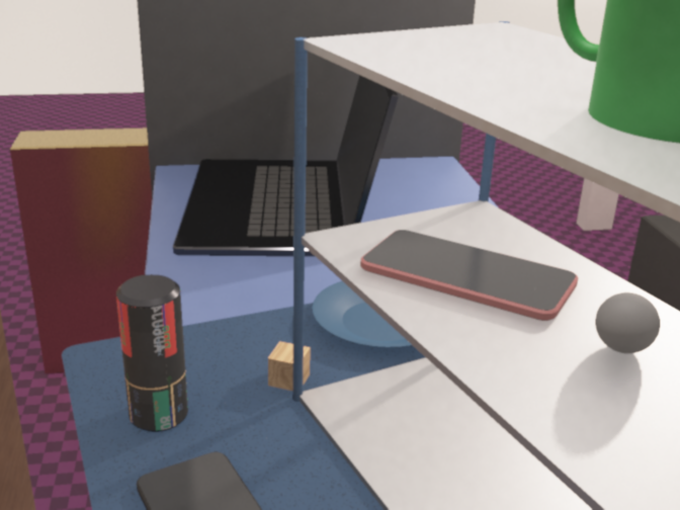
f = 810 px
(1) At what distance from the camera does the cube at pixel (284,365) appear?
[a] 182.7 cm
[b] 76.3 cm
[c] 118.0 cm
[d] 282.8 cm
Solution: b
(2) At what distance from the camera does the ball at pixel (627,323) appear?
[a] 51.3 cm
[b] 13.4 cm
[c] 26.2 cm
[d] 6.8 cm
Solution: a
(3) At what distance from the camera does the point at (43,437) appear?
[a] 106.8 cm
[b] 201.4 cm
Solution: b
